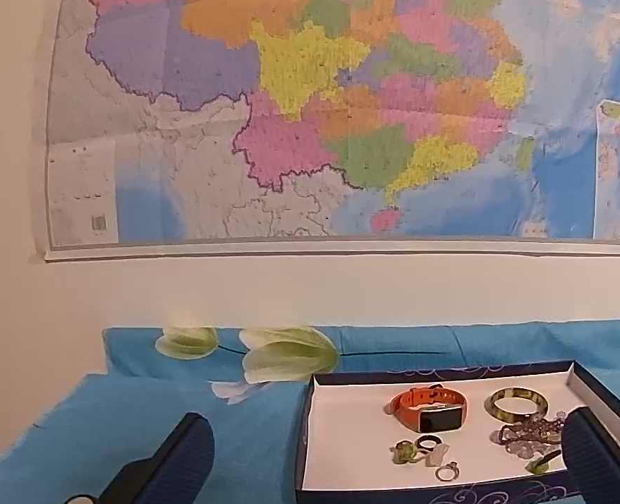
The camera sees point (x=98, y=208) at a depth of 558 millimetres.
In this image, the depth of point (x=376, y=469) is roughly 317 millimetres.
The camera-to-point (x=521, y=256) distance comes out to 497 millimetres.
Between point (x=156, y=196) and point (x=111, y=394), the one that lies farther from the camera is point (x=156, y=196).
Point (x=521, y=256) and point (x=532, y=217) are 52 millimetres apart.
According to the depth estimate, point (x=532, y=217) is 487 millimetres from the camera.
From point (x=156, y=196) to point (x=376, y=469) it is 421 millimetres.
